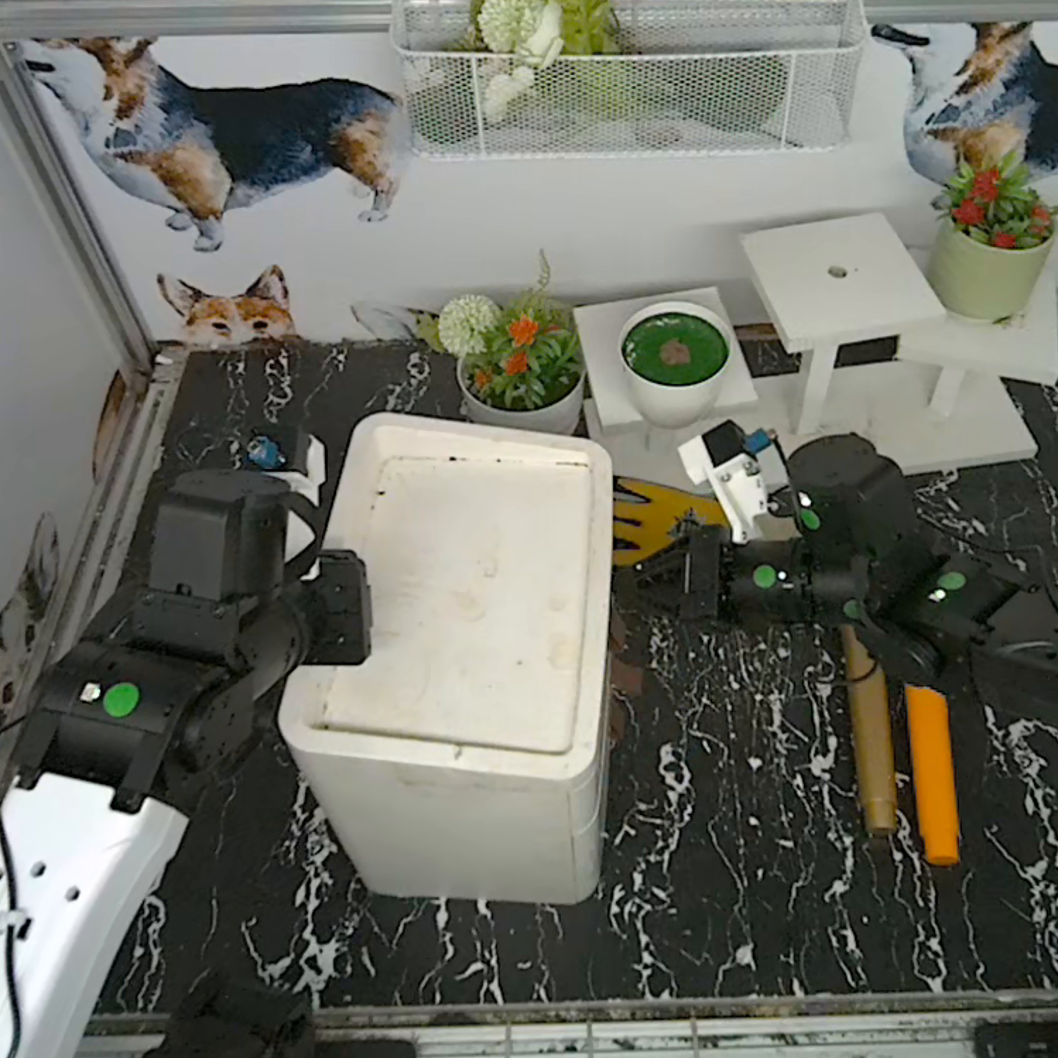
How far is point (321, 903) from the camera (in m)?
0.846
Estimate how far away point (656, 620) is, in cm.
74.0
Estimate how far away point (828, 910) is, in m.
0.839
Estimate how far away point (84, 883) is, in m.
0.430
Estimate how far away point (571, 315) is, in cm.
104.6
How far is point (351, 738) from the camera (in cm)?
64.4
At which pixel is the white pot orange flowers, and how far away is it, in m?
(521, 360), 0.977 m
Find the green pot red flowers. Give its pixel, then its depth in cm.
(993, 235), 97.2 cm
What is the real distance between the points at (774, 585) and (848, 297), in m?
0.367
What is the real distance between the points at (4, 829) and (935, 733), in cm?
71.1
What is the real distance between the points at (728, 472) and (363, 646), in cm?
27.9
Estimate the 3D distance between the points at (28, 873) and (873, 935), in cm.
63.4
